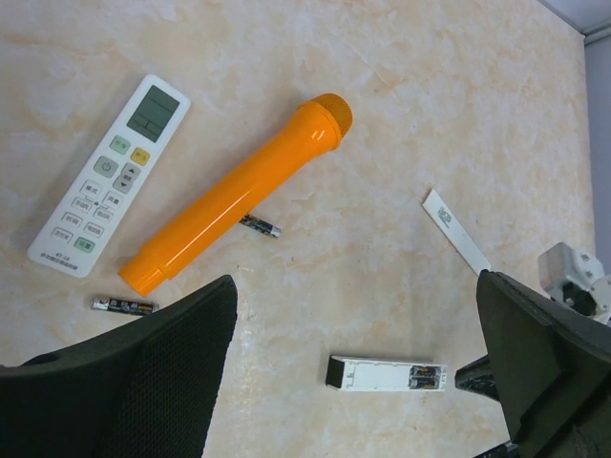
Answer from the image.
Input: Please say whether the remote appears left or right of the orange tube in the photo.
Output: Left
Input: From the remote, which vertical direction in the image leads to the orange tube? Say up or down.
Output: Up
